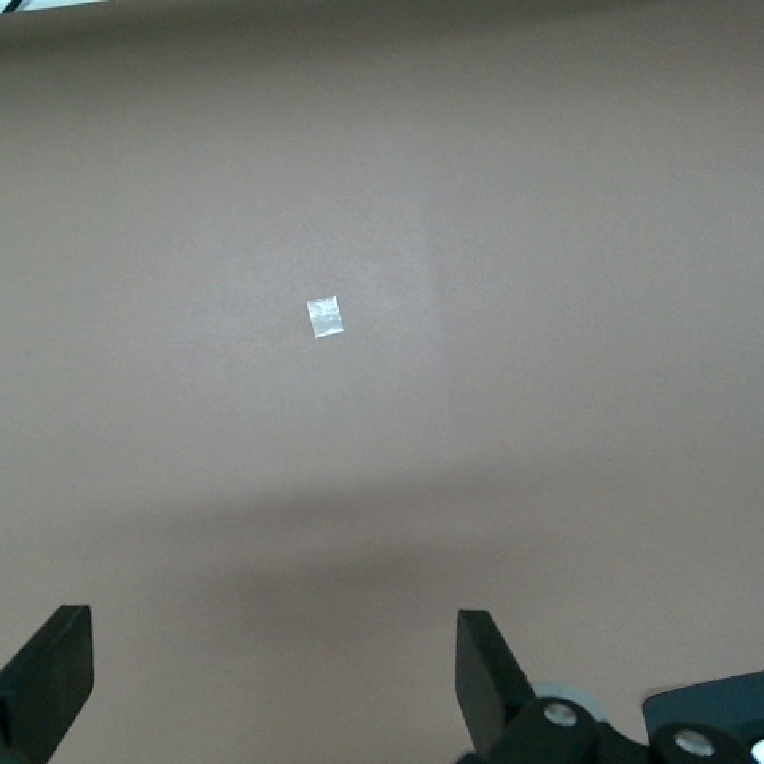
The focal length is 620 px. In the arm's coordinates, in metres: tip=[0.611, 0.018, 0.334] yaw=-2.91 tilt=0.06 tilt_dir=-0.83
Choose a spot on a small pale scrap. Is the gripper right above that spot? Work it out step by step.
Small pale scrap: pixel (323, 315)
Where the gripper would land: (315, 450)
Gap right in the image ≈ 0.009 m
Gap up in the image ≈ 0.109 m
Image right, in the arm's axes = (cos(yaw), sin(yaw)) = (cos(-2.91), sin(-2.91)) = (-0.973, -0.230)
Image up, in the arm's axes = (-sin(yaw), cos(yaw)) = (0.230, -0.973)
Move = gap right × image right + gap up × image up = 0.009 × (-0.973, -0.230) + 0.109 × (0.230, -0.973) = (0.016, -0.108) m
Target = tip + move = (0.611, 0.018) + (0.016, -0.108) = (0.627, -0.090) m
Length of the move = √(0.016² + (-0.108)²) = 0.109 m
Lined up (within 0.02 m)? 0.109 ≥ 0.02, so no
